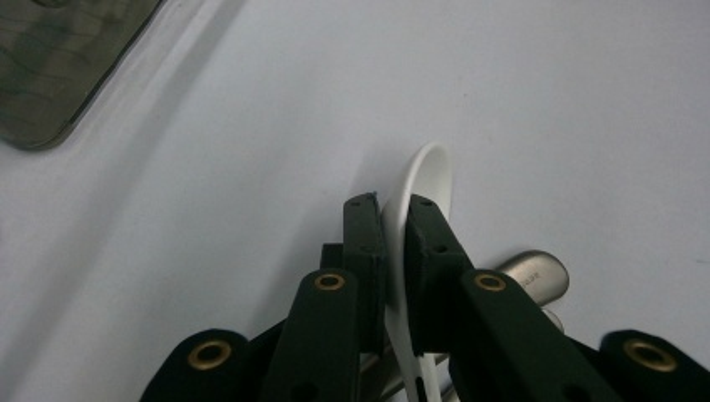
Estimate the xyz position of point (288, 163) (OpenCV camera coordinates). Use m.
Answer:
(-0.024, -0.014, 0.131)

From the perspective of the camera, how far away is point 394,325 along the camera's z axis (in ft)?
0.286

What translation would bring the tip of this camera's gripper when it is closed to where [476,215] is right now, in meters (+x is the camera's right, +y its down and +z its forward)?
(0.034, -0.002, 0.017)

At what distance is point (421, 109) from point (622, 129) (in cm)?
8.5

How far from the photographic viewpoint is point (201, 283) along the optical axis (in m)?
0.114

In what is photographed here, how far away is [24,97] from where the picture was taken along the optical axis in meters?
0.121

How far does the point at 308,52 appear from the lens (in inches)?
5.86

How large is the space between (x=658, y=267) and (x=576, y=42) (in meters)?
0.103

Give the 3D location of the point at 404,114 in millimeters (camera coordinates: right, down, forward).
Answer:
(19, -34, 143)

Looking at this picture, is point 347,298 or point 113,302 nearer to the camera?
point 347,298

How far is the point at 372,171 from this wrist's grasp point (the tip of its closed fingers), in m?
0.026

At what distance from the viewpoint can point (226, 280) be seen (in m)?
0.115

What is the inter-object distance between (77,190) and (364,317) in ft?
0.355

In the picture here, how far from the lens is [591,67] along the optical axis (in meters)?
0.160

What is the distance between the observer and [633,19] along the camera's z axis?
173 mm

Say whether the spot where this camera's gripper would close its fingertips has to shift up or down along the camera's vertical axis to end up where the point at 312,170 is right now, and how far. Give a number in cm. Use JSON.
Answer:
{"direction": "up", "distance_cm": 1.9}

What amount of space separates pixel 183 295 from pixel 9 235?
0.059 meters

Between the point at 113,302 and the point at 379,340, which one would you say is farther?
the point at 113,302

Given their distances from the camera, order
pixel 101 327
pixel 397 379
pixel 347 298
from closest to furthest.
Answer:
pixel 347 298 → pixel 397 379 → pixel 101 327

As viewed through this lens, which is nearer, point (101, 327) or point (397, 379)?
point (397, 379)

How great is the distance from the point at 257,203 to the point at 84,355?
2.59 inches

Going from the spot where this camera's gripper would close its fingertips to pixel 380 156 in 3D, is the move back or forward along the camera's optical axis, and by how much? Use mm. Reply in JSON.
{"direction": "forward", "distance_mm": 22}

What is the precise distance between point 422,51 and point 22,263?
0.530 feet

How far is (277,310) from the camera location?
0.113 metres

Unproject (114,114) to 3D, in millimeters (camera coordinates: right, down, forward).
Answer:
(-87, -31, 131)

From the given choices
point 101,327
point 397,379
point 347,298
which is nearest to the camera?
point 347,298

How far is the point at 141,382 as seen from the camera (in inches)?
4.06
